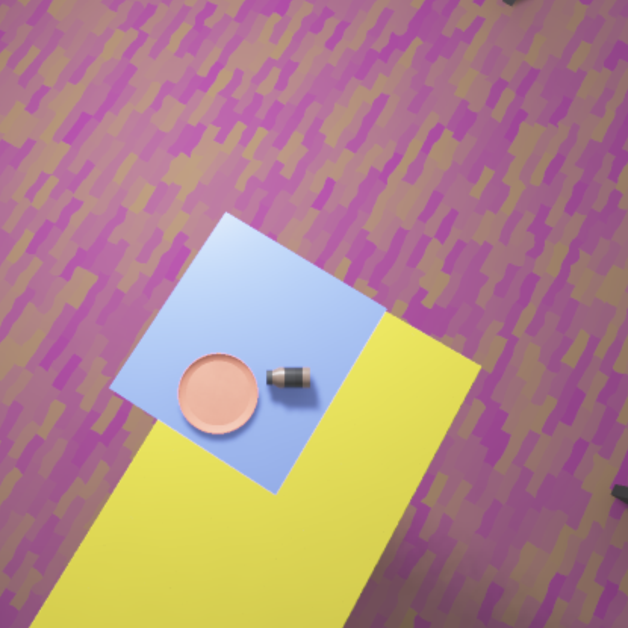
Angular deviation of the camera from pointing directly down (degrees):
11
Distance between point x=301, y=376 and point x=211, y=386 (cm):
18.8
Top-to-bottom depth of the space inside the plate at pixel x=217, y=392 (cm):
0.9
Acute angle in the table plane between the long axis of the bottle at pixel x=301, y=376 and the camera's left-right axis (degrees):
1
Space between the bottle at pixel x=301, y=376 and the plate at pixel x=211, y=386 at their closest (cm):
1.8
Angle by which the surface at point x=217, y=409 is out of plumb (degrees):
90
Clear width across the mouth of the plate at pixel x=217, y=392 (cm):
15.9
